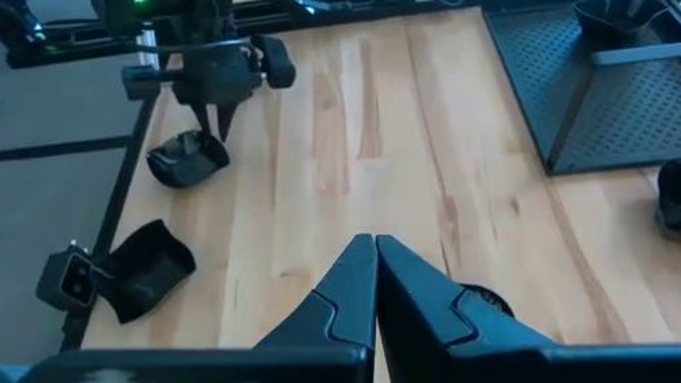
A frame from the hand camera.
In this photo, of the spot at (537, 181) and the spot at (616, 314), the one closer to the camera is the spot at (616, 314).
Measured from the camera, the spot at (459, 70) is 59.8 centimeters away.
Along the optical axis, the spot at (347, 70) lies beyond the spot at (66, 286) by 20.6 centimeters.
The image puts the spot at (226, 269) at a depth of 46.3 centimeters.
